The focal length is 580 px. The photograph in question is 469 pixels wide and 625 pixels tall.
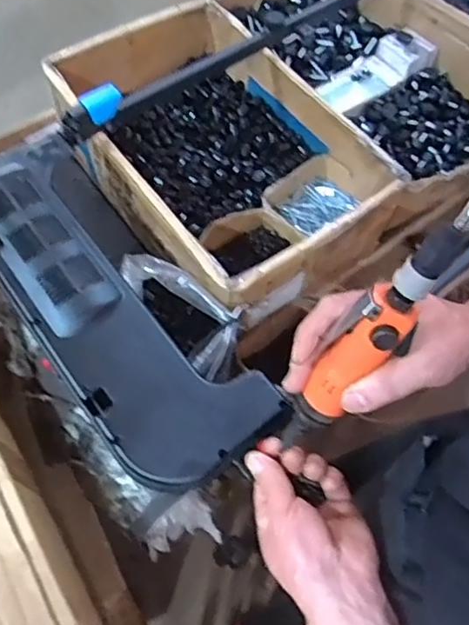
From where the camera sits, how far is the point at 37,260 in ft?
2.162

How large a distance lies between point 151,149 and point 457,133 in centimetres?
54.9

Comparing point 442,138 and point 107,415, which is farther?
point 442,138

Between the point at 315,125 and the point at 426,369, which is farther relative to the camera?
the point at 315,125

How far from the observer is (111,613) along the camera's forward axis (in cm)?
74.6

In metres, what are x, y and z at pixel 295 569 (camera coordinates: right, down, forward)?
(0.047, 0.197, 0.481)

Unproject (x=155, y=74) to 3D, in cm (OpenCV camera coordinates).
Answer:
(-15.0, -45.2, 104.7)

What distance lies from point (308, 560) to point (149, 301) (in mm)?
421

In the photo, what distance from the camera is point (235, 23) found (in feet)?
3.147

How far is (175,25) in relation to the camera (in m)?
0.979

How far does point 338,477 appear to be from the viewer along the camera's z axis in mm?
530

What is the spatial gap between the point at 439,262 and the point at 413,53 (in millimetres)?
829

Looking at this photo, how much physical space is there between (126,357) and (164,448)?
0.106 metres

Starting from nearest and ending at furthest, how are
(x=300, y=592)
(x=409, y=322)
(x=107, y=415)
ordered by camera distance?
(x=409, y=322) < (x=300, y=592) < (x=107, y=415)

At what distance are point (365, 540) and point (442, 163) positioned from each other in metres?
0.700

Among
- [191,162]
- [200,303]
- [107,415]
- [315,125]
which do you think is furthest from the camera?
[191,162]

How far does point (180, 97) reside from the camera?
1.046 metres

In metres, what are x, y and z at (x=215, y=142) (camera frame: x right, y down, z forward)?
(-0.034, -0.305, 1.005)

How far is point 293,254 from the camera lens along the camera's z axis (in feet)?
2.525

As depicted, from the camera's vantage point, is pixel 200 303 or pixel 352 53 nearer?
pixel 200 303

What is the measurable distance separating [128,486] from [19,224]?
336 millimetres

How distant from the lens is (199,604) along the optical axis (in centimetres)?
129.7

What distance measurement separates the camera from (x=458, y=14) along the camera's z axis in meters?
0.995
